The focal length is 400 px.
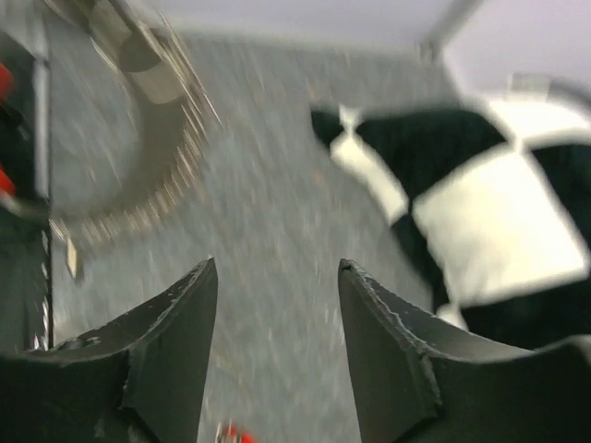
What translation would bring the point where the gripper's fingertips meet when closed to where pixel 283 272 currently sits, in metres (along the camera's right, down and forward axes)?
(-0.007, 0.044, 0.330)

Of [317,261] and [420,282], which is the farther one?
[420,282]

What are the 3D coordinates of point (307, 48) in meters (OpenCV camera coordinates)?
(0.021, -0.297, 0.685)

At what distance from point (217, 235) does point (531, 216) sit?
347mm

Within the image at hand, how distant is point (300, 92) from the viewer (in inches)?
24.80

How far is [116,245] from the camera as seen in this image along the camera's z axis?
42.1 centimetres

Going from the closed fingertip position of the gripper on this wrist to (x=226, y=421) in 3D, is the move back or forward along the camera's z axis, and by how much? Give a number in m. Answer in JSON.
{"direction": "forward", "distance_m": 0.237}

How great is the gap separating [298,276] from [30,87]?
1.095 ft

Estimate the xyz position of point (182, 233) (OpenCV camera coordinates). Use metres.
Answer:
(-0.130, 0.013, 0.454)

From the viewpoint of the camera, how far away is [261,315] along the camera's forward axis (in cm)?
44.7

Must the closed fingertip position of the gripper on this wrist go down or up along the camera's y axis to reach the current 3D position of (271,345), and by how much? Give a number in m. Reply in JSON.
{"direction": "down", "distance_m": 0.119}

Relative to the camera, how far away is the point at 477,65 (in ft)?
2.580

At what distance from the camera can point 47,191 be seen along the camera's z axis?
16.51 inches

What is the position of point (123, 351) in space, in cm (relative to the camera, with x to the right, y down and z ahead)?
(-3.0, 2.2, 6.7)

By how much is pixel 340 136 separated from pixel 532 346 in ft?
1.153

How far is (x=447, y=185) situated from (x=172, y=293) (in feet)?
1.445

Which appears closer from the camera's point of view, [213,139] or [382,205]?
[213,139]

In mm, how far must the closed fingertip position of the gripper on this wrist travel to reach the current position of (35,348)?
323

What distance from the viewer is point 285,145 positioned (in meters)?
0.569

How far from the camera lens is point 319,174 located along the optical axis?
1.861 feet

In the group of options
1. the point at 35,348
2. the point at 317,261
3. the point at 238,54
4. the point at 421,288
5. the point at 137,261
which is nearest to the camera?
the point at 35,348

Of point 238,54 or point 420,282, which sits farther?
point 238,54

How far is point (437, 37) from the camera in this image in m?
0.845

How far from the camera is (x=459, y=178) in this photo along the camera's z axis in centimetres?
47.5

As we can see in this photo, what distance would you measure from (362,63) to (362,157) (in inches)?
9.77

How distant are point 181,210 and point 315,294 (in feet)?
0.618

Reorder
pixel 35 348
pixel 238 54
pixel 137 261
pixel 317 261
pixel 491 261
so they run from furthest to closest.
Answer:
pixel 238 54, pixel 317 261, pixel 491 261, pixel 137 261, pixel 35 348
